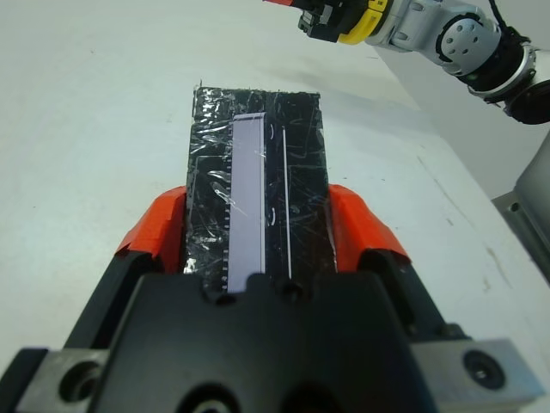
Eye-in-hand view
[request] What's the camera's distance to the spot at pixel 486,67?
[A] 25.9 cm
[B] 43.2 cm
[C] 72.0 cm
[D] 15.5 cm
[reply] [A]
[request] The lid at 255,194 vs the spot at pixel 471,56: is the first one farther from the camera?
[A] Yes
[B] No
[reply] [B]
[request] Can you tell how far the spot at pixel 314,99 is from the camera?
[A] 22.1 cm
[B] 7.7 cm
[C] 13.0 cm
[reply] [C]
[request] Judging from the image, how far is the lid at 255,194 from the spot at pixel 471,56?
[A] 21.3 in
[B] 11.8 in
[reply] [B]
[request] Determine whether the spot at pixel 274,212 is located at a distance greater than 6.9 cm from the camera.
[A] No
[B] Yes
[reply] [B]
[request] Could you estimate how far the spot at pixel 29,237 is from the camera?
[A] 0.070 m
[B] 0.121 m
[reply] [B]
